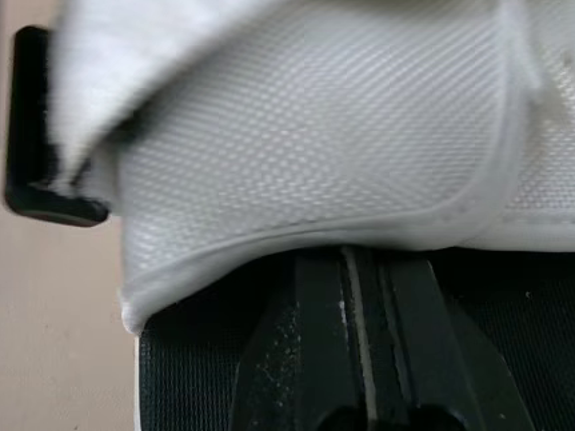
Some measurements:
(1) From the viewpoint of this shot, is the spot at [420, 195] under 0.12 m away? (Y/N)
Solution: Y
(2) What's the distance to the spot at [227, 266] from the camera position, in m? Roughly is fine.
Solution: 0.08 m
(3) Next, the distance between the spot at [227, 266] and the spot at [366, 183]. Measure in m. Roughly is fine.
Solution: 0.02 m
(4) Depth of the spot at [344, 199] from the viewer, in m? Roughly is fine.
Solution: 0.07 m
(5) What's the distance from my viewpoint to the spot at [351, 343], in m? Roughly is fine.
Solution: 0.06 m
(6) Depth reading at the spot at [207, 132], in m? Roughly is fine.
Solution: 0.07 m
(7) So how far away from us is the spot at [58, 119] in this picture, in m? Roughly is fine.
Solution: 0.07 m
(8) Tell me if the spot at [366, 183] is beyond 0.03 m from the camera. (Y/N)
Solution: Y
